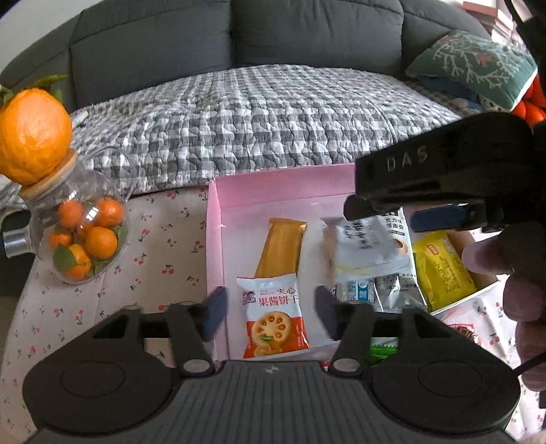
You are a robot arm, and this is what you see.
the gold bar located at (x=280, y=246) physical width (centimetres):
3.4
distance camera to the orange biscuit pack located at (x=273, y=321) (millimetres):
185
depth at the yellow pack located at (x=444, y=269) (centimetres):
19.5
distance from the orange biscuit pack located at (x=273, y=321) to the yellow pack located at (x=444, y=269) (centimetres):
16.3
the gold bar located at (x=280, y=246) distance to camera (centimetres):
23.9
